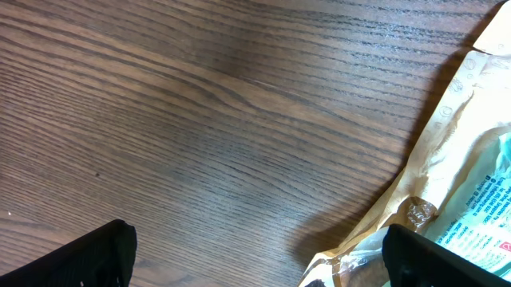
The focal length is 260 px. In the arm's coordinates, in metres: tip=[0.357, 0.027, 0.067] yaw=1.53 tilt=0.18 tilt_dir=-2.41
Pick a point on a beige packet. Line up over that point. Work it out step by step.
Beige packet: pixel (471, 118)
Where the gripper would land: (270, 160)
Offset right in the image ≈ 0.101 m
Offset up in the image ≈ 0.035 m
Image right, in the arm's axes = (cos(yaw), sin(yaw)) = (cos(1.53), sin(1.53)) = (0.041, 0.999)
Image up, in the arm's axes = (-sin(yaw), cos(yaw)) = (-0.999, 0.041)
Move = offset right * image right + offset up * image up = 0.101 * (0.041, 0.999) + 0.035 * (-0.999, 0.041) = (-0.031, 0.102) m
Target = tip + move = (0.357, 0.027) + (-0.031, 0.102) = (0.326, 0.129) m
Distance to move = sqrt((-0.031)^2 + 0.102^2) = 0.107 m
Lined up to begin with (within 0.02 m)? 0.107 >= 0.02, so no
